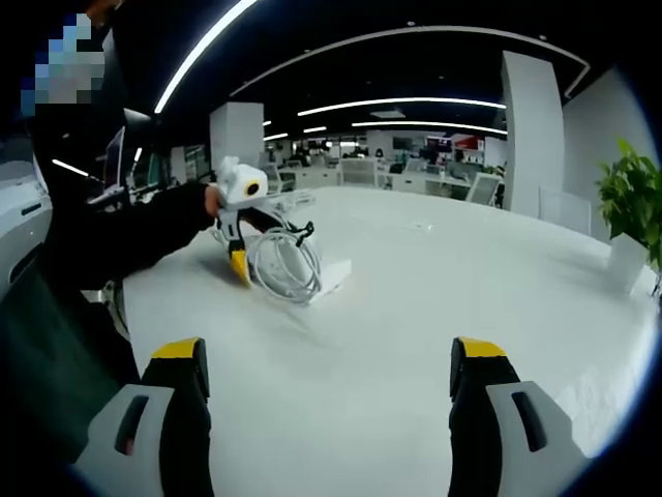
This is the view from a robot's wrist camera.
<question>In terms of distance to the camera, which is greater: the spot at column 306, row 323 or the spot at column 428, row 156?
[a] the spot at column 428, row 156
[b] the spot at column 306, row 323</question>
<answer>a</answer>
<question>I need to know which of the spot at column 393, row 135 and the spot at column 396, row 302 is farther from the camera.
[a] the spot at column 396, row 302
[b] the spot at column 393, row 135</question>
<answer>b</answer>
<question>Is the spot at column 477, row 189 nearer to the camera than the spot at column 398, row 381, or the other way round?
[a] the spot at column 398, row 381
[b] the spot at column 477, row 189</question>
<answer>a</answer>
<question>Can you tell if the spot at column 202, row 318 is more than 10 cm away from the camera?
[a] No
[b] Yes</question>
<answer>b</answer>
<question>Estimate the real-world distance between the spot at column 398, row 381 and the spot at column 306, row 323.
[a] 4.7 cm
[b] 3.0 cm
[c] 11.4 cm
[d] 7.3 cm</question>
<answer>c</answer>
